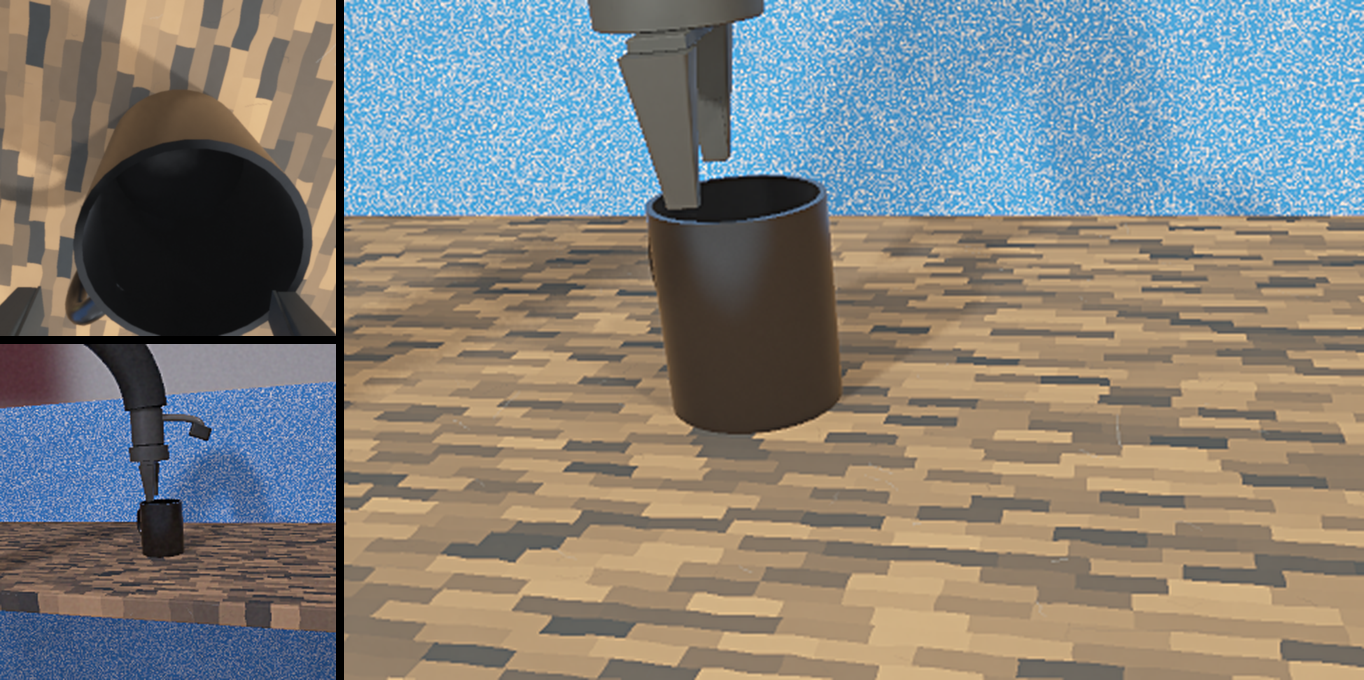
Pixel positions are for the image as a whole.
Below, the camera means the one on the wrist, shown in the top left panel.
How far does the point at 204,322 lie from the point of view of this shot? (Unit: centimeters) About 15.0 centimeters.
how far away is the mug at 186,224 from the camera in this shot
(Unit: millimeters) About 225 millimeters.
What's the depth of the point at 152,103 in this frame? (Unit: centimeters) About 18.2 centimeters.
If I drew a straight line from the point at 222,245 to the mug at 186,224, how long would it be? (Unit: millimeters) About 36 millimeters.
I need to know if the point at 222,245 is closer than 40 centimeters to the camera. Yes.
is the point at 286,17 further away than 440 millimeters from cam No.
